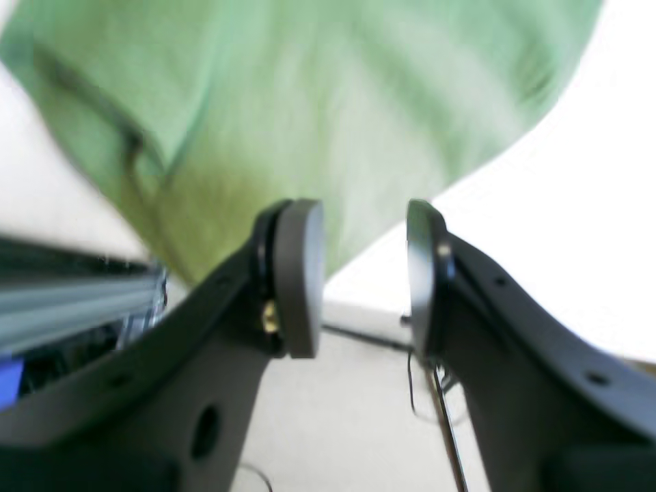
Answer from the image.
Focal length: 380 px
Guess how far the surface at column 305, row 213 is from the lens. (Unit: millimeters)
91
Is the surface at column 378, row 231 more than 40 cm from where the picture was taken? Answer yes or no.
No
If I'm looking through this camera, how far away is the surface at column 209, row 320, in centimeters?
7.1
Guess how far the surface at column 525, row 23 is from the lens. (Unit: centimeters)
17.6
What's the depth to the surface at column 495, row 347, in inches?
2.7
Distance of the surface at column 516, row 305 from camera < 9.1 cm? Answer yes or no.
Yes
